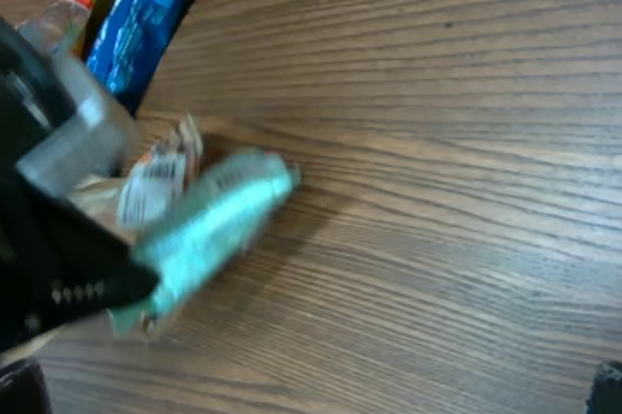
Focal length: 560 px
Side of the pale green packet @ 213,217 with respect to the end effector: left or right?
left
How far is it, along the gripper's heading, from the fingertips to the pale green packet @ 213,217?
~18.0 centimeters
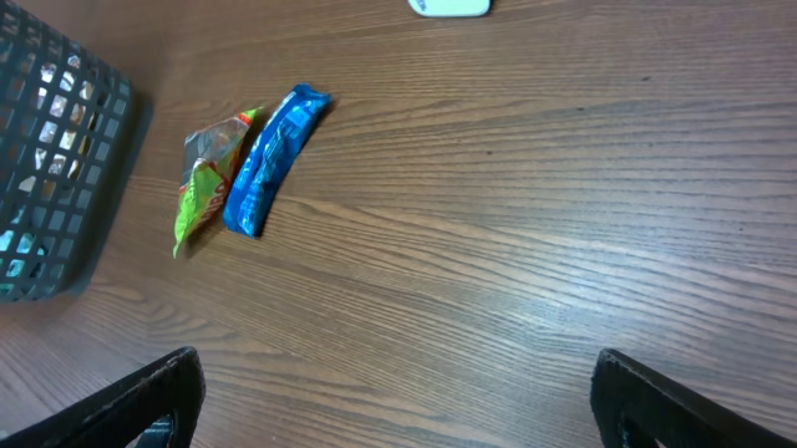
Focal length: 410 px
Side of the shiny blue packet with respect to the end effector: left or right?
left
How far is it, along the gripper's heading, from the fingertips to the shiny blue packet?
~37.9 centimeters
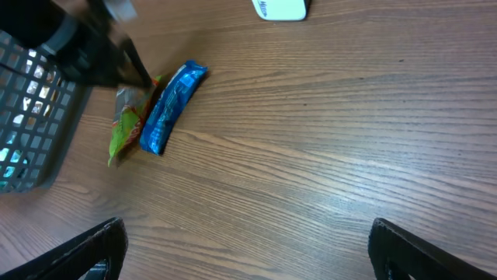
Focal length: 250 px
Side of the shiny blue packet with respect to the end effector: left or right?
left
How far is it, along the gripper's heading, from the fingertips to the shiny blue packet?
~36.8 centimeters
